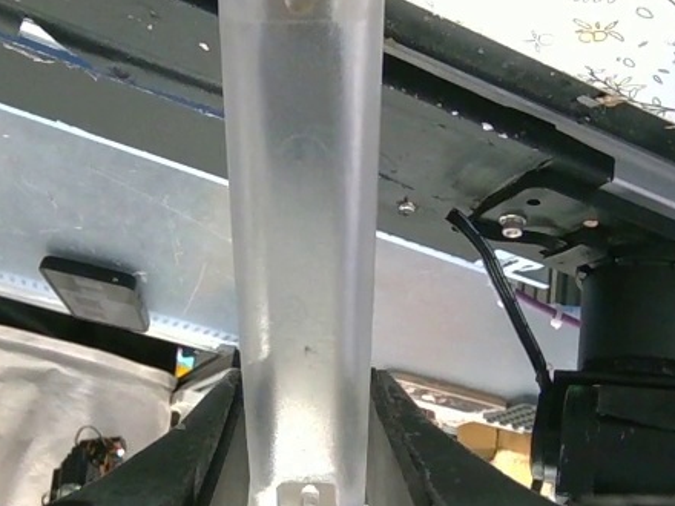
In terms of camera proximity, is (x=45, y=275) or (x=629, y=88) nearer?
(x=629, y=88)

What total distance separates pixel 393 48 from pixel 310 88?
205 mm

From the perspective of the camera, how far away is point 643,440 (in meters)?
0.275

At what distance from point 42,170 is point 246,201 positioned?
1.121 ft

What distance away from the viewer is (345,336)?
104 mm

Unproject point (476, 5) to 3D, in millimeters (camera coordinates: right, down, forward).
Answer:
(45, -81, 226)

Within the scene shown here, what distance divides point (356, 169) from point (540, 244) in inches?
11.56

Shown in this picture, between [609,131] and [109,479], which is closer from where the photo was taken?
[109,479]

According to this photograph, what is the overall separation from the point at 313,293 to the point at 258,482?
45 mm

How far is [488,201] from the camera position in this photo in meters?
0.339

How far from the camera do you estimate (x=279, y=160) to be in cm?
8.9

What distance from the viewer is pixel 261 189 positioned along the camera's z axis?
0.091m

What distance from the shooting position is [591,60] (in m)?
0.240

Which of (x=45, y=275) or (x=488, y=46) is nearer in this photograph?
(x=488, y=46)

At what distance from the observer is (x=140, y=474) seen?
82 millimetres

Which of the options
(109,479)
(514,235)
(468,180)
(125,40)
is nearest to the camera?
(109,479)

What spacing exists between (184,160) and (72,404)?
71.1 cm

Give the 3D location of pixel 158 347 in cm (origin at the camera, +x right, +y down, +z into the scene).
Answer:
(-27.1, 14.3, 98.8)

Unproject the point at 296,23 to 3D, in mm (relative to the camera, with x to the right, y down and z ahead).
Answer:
(-5, -27, 79)

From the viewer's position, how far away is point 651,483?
26.3cm

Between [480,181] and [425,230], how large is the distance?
0.200 ft

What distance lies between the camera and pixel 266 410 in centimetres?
11.3

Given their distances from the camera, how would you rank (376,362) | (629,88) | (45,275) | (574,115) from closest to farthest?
(629,88) < (574,115) < (45,275) < (376,362)
